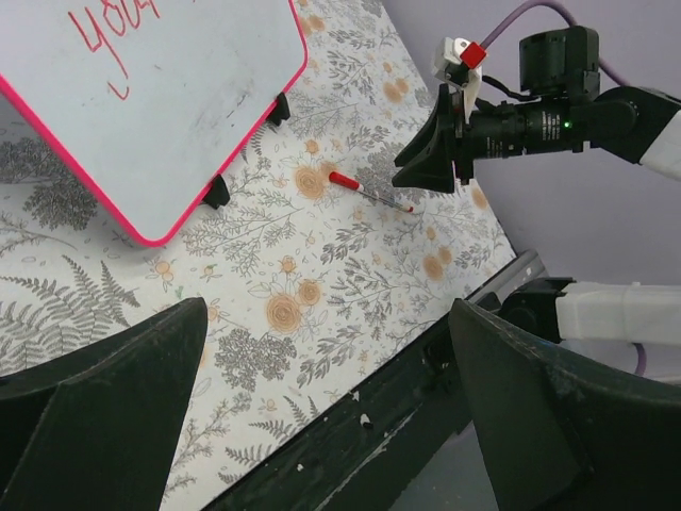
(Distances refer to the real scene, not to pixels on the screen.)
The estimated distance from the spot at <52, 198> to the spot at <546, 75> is 469 mm.
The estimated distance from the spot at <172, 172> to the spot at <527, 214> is 648 mm.
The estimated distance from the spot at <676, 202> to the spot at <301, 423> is 630 mm.
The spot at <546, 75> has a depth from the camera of 410 mm.
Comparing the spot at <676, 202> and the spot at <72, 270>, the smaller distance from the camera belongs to the spot at <72, 270>.
